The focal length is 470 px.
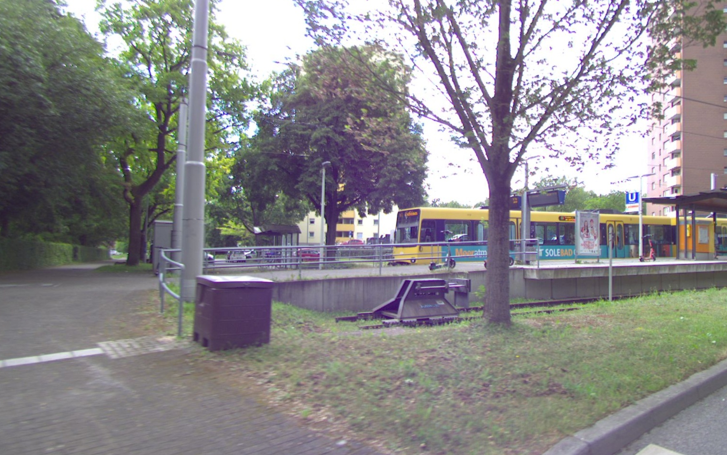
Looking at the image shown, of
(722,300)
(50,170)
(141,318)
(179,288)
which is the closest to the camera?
(179,288)

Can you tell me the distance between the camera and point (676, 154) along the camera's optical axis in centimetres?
7663

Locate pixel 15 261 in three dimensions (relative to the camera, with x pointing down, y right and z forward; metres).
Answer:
(1.52, -16.11, 22.47)

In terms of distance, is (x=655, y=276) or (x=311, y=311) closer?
(x=311, y=311)

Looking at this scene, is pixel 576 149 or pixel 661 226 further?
pixel 661 226

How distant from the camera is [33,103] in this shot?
14.0m

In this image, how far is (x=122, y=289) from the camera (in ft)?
35.5

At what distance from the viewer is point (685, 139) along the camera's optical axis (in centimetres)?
7321

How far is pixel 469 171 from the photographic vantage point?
771cm

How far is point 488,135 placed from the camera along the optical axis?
656 cm

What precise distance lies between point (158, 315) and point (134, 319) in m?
0.34

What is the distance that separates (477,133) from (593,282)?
44.4 ft

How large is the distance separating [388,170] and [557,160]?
66.7ft

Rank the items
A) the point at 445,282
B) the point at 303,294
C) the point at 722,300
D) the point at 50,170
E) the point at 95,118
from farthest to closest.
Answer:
the point at 50,170 → the point at 95,118 → the point at 303,294 → the point at 445,282 → the point at 722,300

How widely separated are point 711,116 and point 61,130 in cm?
8656

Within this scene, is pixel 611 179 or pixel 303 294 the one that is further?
pixel 611 179

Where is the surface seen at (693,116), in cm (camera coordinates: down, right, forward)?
(-1685, 5207, 7283)

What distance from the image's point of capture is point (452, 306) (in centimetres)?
1327

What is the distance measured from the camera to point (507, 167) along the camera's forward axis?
21.5 ft

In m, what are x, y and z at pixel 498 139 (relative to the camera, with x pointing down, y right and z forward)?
(-1.09, 1.75, 6.09)

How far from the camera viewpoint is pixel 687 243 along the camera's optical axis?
77.6 ft

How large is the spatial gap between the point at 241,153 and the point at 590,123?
30045mm

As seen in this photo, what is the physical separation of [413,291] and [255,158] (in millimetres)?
21667
